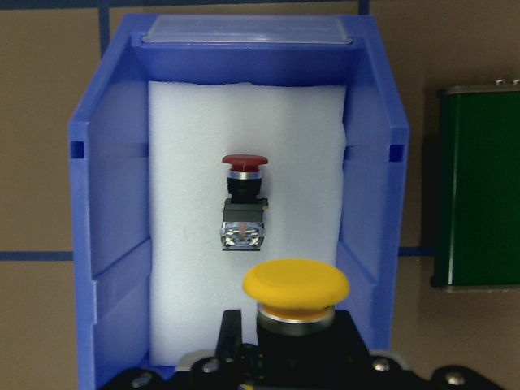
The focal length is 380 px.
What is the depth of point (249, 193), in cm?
31.7
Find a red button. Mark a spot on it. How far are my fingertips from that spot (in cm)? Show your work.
Where the fingertips would meet: at (291, 331), depth ~ 16.0 cm
Red button: at (242, 162), depth ~ 31.5 cm
Forward = object depth - fingertip depth = 31.5 - 16.0 = 15.5 cm
Right of the fingertips ~ -2.9 cm
Down from the fingertips ~ -8.5 cm
Total distance = sqrt(forward**2 + right**2 + down**2) = sqrt(15.5**2 + (-2.9)**2 + (-8.5)**2) = 17.9 cm
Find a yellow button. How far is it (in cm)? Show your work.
Location: (284, 283)
Edge pixels: (243, 284), (348, 284)
Span in pixels = 348 - 243 = 105 px
True span ~ 4.4 cm
Depth = focal length * true span / span in pixels = 380 * 4.4 / 105 = 15.9 cm
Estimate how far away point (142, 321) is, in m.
0.331
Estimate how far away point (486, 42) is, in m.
0.340
